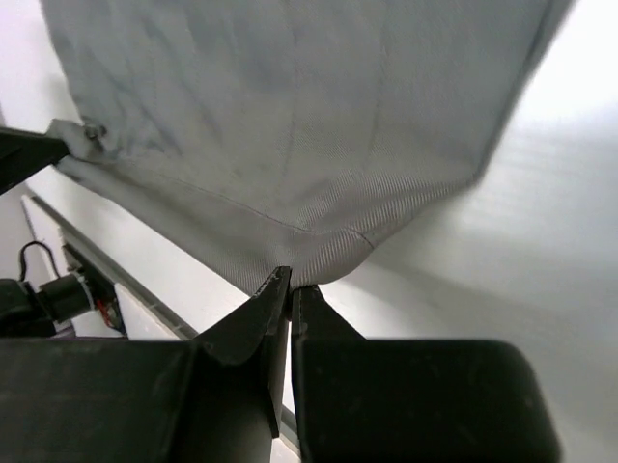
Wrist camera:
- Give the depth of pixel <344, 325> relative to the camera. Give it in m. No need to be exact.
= 0.09
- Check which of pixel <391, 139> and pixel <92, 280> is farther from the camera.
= pixel <92, 280>
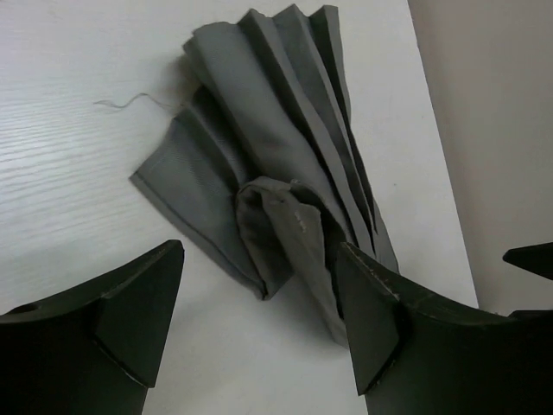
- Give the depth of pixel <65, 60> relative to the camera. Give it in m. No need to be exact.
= 0.22
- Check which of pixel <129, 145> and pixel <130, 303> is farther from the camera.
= pixel <129, 145>
